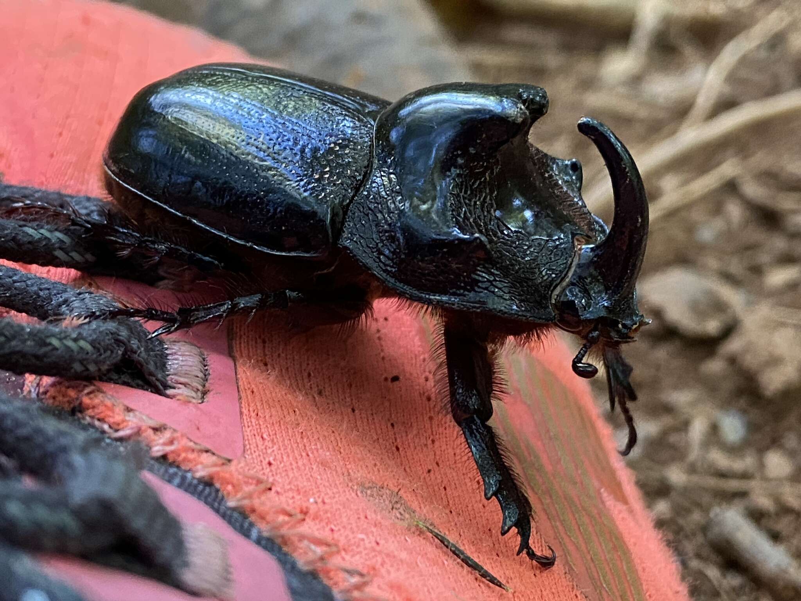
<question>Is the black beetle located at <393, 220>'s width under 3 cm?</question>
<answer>Yes</answer>
